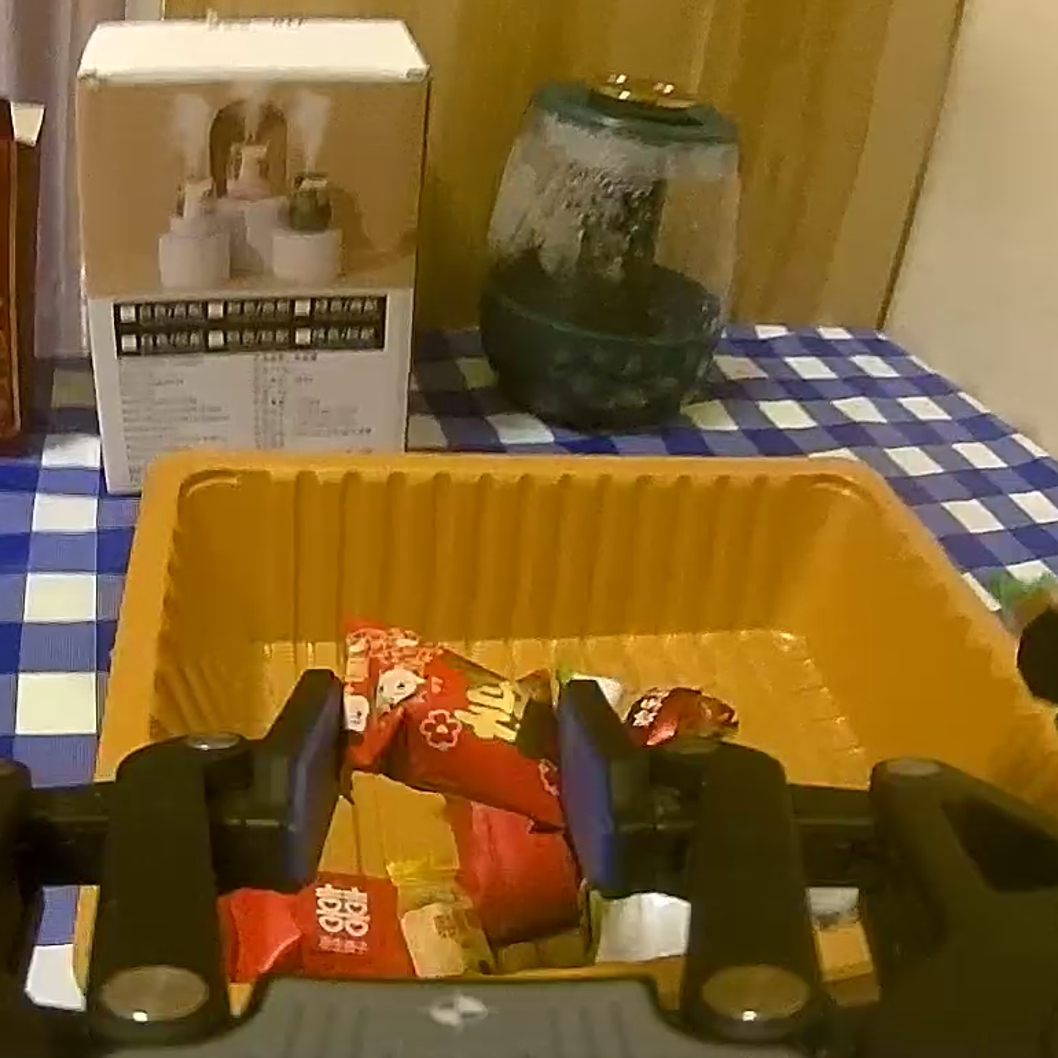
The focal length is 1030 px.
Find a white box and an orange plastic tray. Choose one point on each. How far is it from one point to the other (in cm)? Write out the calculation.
White box: at (242, 315), depth ≈ 40.4 cm
Orange plastic tray: at (792, 588), depth ≈ 38.9 cm
Offset in the image plane ≈ 24.5 cm
Depth offset = 40.4 − 38.9 = 1.5 cm
Straight-line distance = √(offset in the image plane² + depth offset²) = √(24.5² + 1.5²) = 24.5 cm
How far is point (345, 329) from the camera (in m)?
0.42
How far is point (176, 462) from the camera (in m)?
0.34
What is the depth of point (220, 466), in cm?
34.0
